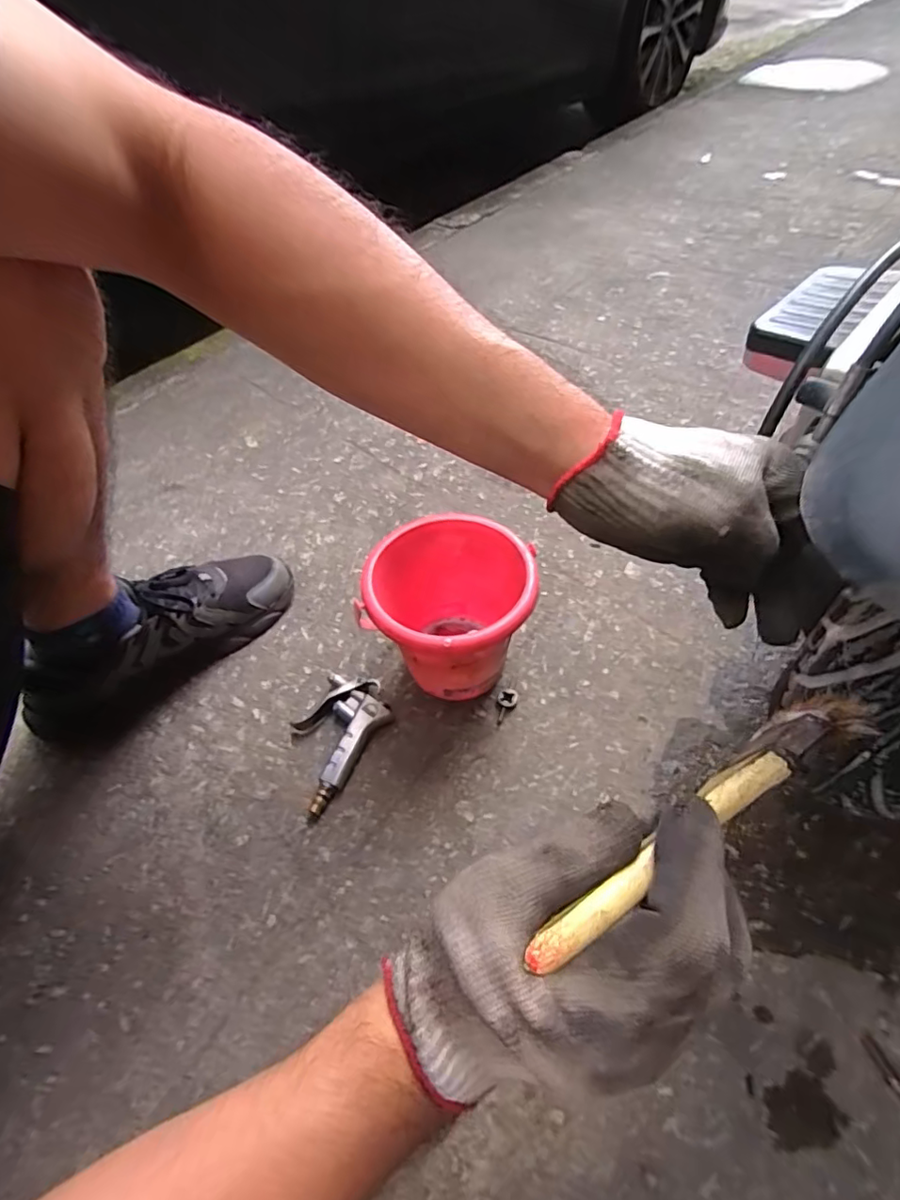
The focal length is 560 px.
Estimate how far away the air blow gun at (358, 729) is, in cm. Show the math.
Edges: (388, 705), (307, 821)
Real span across the line of sight ~ 13.2 cm
Span in pixels = sqrt((388 - 307)**2 + (821 - 705)**2) = 141 px
Depth = focal length * real span / span in pixels = 560 * 13.2 / 141 = 52.4 cm
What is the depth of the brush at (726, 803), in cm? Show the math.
Edges: (523, 958), (858, 702)
Real span across the line of sight ~ 15.9 cm
Span in pixels = sqrt((858 - 523)**2 + (958 - 702)**2) = 422 px
Depth = focal length * real span / span in pixels = 560 * 15.9 / 422 = 21.1 cm
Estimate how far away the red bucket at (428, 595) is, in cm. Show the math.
Edges: (451, 513), (451, 702)
Real span across the line of sight ~ 17.7 cm
Span in pixels = 702 - 513 = 189 px
Depth = focal length * real span / span in pixels = 560 * 17.7 / 189 = 52.4 cm
